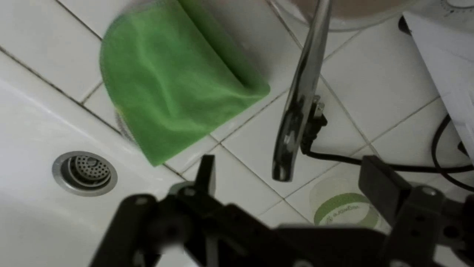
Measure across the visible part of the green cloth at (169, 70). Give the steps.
Actual size ≈ 11.0 cm
Edge pixels: (115, 107), (227, 32)
Apparent size = sqrt((227 - 115)^2 + (107 - 32)^2) = 135 px
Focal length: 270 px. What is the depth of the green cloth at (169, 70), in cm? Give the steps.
Depth = focal length * actual size / apparent size = 270 * 11.0 / 135 = 22.0 cm
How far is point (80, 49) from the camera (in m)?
0.205
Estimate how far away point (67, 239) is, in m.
0.537
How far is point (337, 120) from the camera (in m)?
0.267
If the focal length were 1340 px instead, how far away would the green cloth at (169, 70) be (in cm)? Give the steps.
Depth = focal length * actual size / apparent size = 1340 * 11.0 / 135 = 109.2 cm
